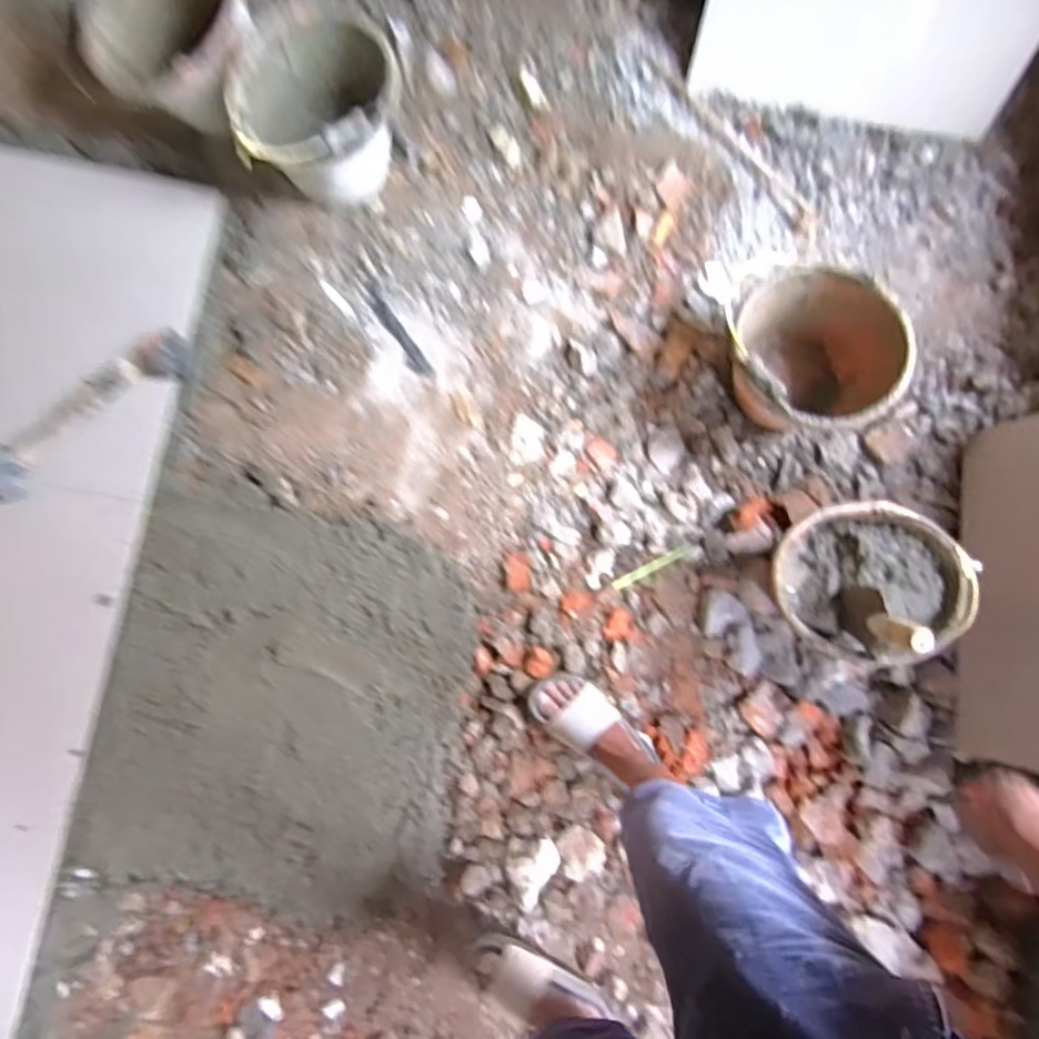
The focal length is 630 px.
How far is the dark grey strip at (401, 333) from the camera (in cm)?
120.3
